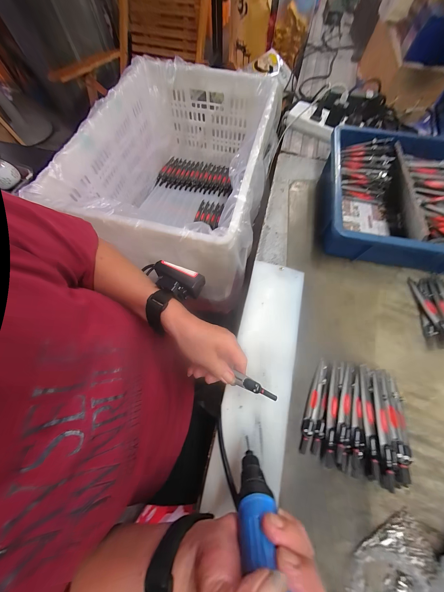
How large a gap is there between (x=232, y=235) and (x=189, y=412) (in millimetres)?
320

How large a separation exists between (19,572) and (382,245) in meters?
0.502

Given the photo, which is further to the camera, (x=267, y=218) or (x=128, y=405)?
(x=267, y=218)

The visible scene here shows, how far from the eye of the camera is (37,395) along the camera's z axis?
0.147m

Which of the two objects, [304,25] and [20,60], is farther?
[20,60]

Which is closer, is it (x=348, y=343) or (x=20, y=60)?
(x=348, y=343)

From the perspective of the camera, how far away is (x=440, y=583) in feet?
0.670

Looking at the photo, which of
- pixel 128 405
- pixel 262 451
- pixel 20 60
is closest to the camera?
pixel 128 405

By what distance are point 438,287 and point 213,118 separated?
2.154 ft

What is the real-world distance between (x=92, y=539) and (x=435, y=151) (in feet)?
2.630

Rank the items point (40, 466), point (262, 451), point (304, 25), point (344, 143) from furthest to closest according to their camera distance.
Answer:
point (304, 25) > point (344, 143) > point (262, 451) > point (40, 466)

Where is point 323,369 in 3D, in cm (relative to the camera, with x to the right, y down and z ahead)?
(15.7, 11.3, 30.3)

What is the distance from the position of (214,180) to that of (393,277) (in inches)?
21.19

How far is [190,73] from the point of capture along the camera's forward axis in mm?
473

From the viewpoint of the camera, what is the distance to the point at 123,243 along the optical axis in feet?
1.108

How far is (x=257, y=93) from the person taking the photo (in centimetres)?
46.2

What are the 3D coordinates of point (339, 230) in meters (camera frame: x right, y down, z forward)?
(0.188, -0.105, 0.314)

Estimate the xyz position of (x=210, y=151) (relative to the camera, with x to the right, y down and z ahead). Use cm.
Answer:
(-3.8, -46.9, 63.8)

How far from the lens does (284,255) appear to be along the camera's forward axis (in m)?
0.390

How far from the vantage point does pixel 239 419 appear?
279 mm

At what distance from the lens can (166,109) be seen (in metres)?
0.549

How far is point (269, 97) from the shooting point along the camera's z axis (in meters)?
0.418

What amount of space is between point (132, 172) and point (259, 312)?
50.1 cm
